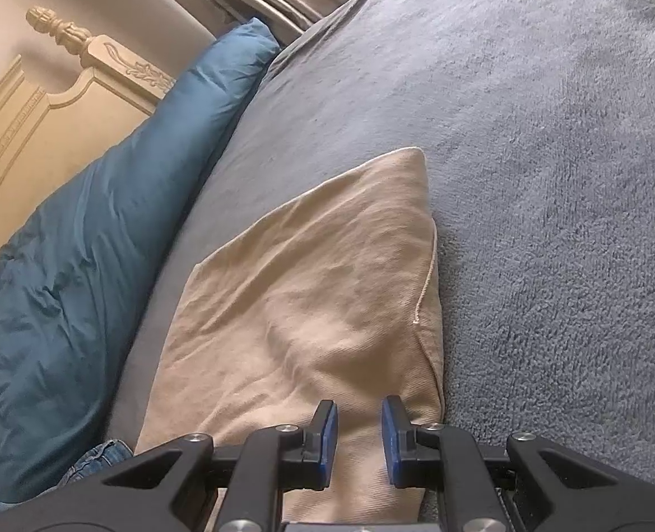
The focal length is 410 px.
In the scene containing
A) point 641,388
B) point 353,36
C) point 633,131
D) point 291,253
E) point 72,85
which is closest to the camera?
point 641,388

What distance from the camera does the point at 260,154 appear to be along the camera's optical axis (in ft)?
1.691

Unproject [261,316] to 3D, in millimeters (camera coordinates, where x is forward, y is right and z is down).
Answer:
(239, -38, 28)

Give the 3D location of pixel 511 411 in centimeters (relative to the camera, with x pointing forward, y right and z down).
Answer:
(13.1, 6.4, 5.0)

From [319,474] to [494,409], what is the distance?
7.8cm

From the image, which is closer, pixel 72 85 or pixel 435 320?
pixel 435 320

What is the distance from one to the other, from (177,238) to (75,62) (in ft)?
3.104

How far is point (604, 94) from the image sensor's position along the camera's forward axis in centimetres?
16.1

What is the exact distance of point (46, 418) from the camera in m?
0.478

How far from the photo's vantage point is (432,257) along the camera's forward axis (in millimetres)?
181

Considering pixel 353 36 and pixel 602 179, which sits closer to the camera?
pixel 602 179

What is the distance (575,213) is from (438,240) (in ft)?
0.231

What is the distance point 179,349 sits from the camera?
297 millimetres

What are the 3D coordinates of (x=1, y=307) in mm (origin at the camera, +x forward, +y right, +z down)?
(578, -580, 52)

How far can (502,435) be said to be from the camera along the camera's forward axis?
12.9 centimetres

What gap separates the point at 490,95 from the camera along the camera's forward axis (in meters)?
0.228

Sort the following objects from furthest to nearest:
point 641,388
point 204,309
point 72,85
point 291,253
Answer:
point 72,85, point 204,309, point 291,253, point 641,388

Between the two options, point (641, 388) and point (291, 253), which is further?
point (291, 253)

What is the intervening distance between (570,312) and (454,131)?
0.469 ft

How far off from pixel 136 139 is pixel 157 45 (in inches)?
28.03

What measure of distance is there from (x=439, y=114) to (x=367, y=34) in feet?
0.951

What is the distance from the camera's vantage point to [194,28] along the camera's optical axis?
50.53 inches

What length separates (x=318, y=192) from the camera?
23.5cm
